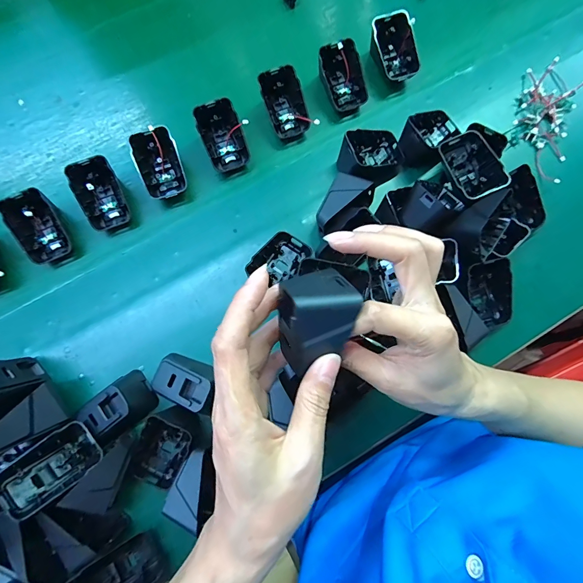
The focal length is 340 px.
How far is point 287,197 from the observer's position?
38.2 centimetres

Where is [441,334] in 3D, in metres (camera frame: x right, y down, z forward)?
(0.088, 0.025, 0.199)

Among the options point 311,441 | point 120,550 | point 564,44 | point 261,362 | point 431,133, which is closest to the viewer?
point 311,441

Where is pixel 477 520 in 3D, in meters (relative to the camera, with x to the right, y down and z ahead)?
(0.115, 0.141, 0.209)

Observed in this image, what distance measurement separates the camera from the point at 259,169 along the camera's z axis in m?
0.39

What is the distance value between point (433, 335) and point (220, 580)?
174 mm

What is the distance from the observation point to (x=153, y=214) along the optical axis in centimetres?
38.2

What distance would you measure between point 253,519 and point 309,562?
0.655 ft

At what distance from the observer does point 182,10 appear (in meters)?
0.54

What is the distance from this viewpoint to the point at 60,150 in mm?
390

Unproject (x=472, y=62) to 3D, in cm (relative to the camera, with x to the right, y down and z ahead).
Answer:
(22.4, -28.3, 41.9)

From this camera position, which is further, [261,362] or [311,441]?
[261,362]

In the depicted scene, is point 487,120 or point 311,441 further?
point 487,120

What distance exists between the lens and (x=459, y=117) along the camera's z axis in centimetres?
39.8

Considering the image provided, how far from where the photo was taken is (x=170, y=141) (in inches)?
13.88

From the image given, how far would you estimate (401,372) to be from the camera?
0.721 ft

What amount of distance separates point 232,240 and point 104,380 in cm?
19.0

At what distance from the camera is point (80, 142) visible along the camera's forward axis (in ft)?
1.28

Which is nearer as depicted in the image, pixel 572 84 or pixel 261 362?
pixel 261 362

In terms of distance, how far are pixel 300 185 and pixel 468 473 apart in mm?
313

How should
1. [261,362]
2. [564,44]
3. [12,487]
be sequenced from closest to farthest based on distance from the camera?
[261,362] → [12,487] → [564,44]

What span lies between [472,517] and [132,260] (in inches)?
14.25

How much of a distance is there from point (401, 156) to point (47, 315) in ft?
1.35
